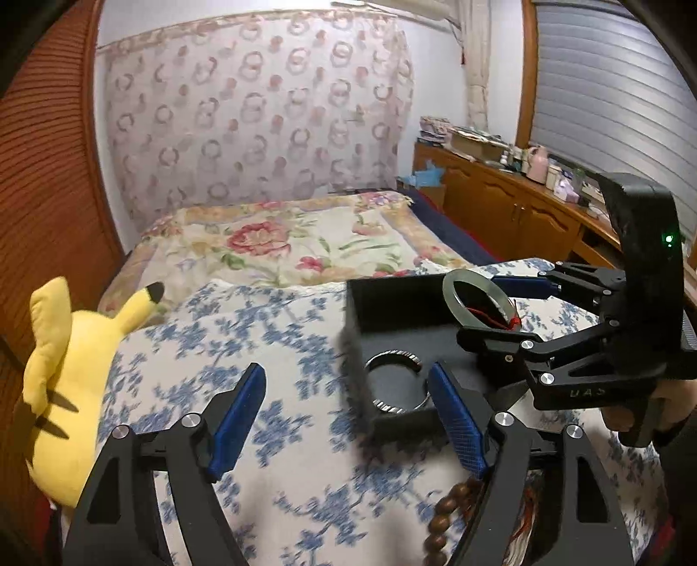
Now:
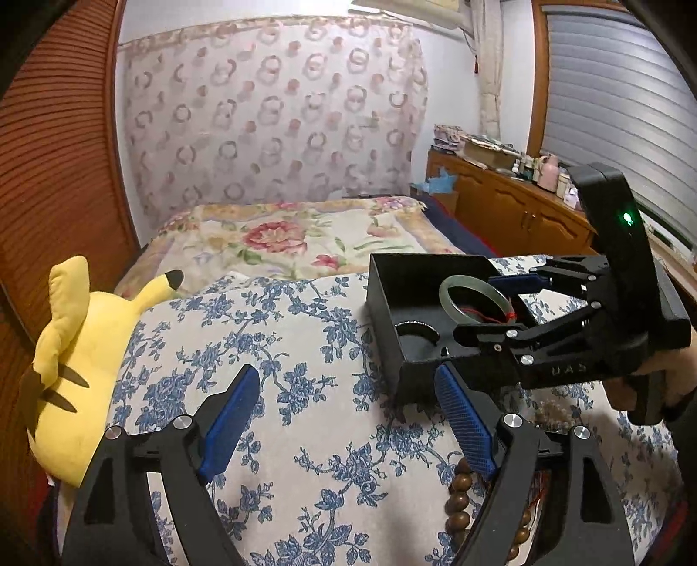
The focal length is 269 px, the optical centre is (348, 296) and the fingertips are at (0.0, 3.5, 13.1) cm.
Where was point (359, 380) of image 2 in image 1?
[336, 419]
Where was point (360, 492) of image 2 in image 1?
[339, 532]
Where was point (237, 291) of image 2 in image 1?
[212, 316]
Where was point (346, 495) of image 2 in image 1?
[325, 535]
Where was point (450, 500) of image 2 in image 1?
[429, 539]
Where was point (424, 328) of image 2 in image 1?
[405, 357]
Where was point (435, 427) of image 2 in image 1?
[416, 466]
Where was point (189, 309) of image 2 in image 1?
[164, 339]
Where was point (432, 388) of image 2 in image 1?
[413, 423]
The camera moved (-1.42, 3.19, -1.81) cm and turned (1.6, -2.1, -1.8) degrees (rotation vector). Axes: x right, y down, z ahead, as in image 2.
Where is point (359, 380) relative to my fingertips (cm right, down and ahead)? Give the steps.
In image 1: (336, 419)
Lens distortion: too large to triangulate
Depth ≈ 20.7 cm
Right of the camera ≈ 0.9 cm
Down from the camera ≈ 6.7 cm
From the fingertips = (right, down, depth) − fingertips = (0.9, 6.7, 20.7) − (0.0, 3.5, 13.1) = (0.9, 3.2, 7.6) cm
Between the fingers? no
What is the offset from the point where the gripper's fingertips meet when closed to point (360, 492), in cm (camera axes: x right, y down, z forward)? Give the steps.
In image 1: (339, 532)
Lens distortion: too large to triangulate
Depth ≈ 13.6 cm
Right of the camera ≈ 0.8 cm
Down from the camera ≈ 12.3 cm
From the fingertips = (right, down, depth) − fingertips = (0.8, 12.3, 13.6) − (0.0, 3.5, 13.1) = (0.8, 8.8, 0.5) cm
Between the fingers? no
